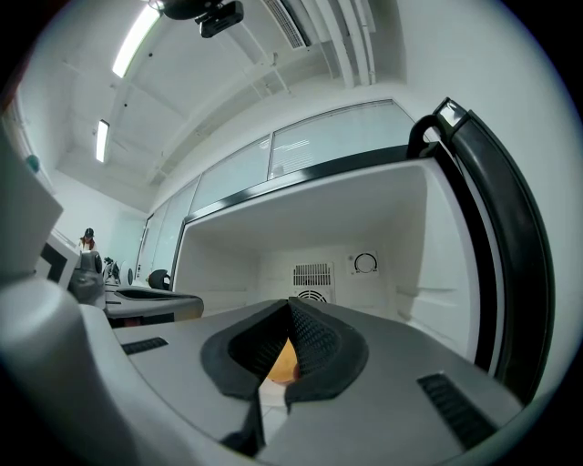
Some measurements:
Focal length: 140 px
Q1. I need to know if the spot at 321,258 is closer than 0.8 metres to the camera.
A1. yes

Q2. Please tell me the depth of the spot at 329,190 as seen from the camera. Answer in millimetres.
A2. 133 millimetres

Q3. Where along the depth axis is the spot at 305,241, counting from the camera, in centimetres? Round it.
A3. 28 centimetres

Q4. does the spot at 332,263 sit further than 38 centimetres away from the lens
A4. no

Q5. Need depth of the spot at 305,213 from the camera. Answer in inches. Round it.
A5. 7 inches

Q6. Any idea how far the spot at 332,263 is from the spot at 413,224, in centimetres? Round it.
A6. 19 centimetres

